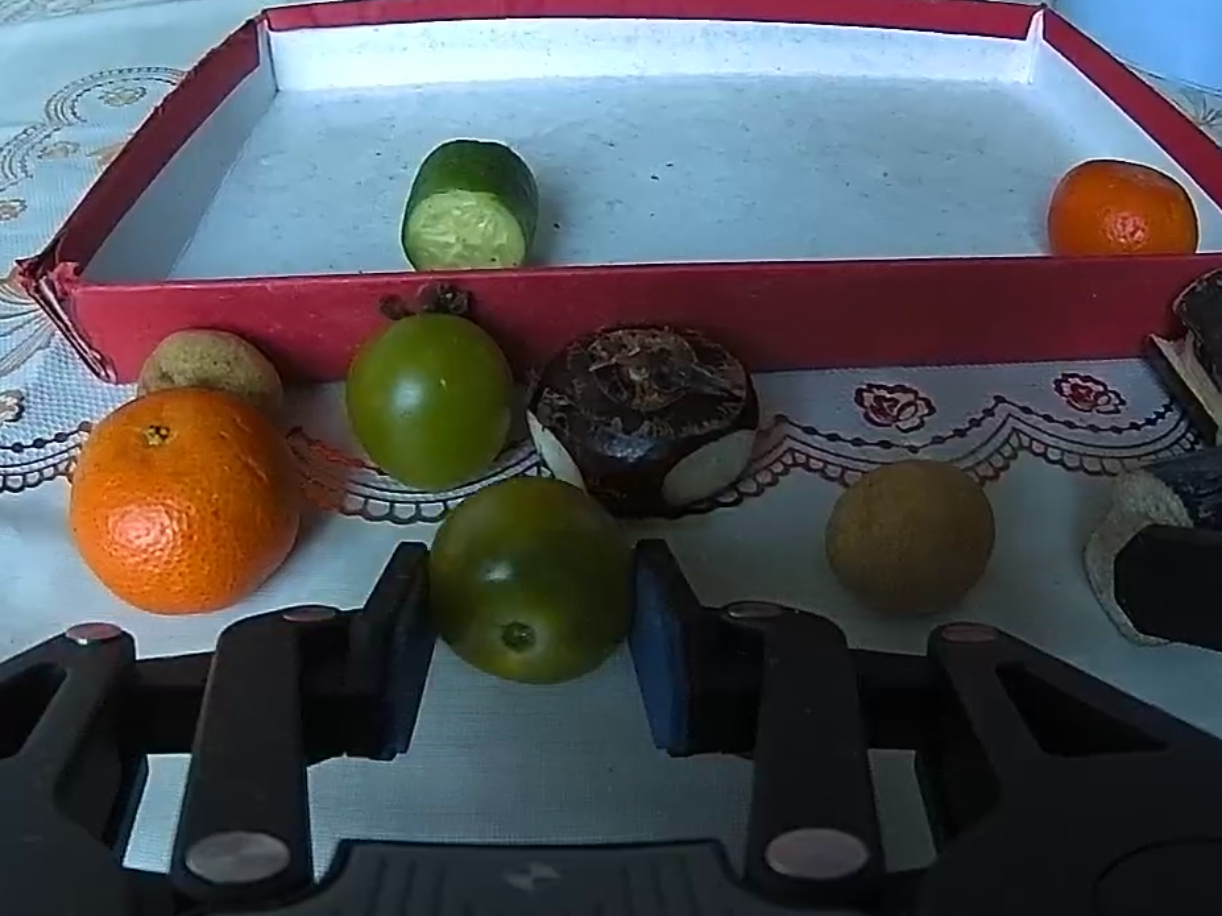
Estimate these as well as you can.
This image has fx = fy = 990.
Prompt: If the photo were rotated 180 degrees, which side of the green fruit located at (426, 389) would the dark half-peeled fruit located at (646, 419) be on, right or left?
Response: left

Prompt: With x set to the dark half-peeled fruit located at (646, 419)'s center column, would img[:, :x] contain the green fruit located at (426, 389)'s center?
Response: yes

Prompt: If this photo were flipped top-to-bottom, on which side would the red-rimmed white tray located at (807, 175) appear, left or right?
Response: right

